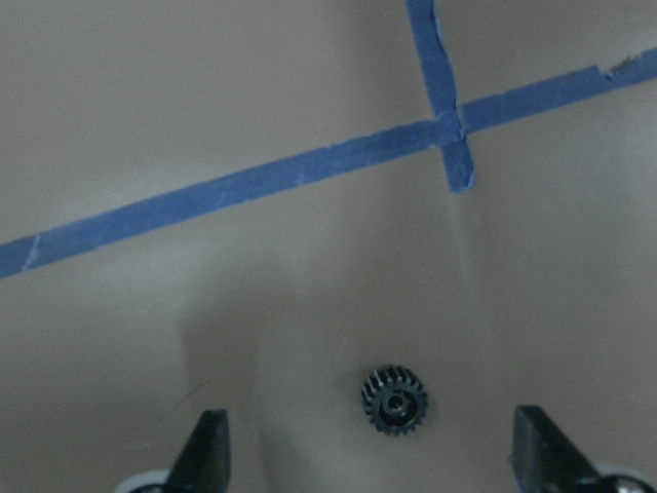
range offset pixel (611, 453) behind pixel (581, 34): 26 millimeters
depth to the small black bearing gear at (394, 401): 167 millimeters
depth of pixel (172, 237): 154 millimeters
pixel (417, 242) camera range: 163 millimeters
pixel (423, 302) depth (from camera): 166 millimeters
